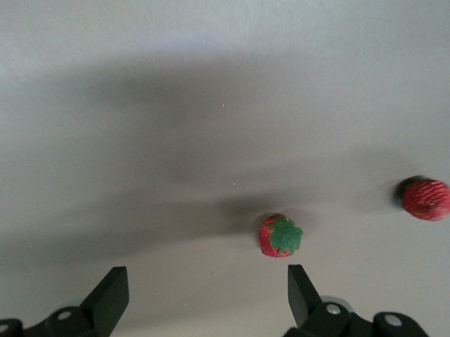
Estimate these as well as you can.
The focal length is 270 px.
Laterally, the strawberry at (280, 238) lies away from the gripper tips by 5 cm right.
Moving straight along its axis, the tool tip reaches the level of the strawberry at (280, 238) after 3 cm.
